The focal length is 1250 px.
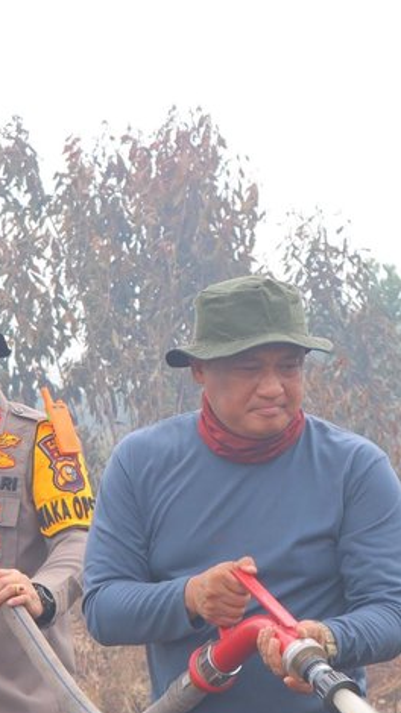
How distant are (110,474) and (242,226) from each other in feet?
28.3

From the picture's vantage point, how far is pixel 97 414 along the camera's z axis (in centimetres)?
1057

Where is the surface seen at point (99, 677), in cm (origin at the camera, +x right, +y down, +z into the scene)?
(-59, 188, 721)

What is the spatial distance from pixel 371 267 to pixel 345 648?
388 inches

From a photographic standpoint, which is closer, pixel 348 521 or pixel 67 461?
pixel 348 521

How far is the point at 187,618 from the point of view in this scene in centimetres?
270

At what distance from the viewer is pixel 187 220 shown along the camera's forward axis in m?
11.4

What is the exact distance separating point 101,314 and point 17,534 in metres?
6.87

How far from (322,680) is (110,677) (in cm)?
493

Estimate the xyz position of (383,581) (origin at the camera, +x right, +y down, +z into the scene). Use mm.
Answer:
(398, 490, 2714)

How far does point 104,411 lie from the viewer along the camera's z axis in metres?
10.7

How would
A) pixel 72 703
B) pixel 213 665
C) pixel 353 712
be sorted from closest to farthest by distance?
pixel 353 712 → pixel 213 665 → pixel 72 703

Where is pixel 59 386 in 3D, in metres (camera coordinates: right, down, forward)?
(-1.21, 0.25, 10.70)

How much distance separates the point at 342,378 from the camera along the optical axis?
36.8 feet

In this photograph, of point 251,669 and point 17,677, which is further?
point 17,677

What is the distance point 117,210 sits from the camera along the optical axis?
36.7ft

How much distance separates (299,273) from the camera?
1199 cm

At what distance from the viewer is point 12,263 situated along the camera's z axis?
34.5ft

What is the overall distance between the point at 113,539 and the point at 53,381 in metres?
7.96

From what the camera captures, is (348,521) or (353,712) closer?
(353,712)

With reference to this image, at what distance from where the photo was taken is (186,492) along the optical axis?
289cm

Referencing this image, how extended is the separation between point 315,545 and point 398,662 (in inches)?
200

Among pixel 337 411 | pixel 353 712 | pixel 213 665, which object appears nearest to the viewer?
pixel 353 712
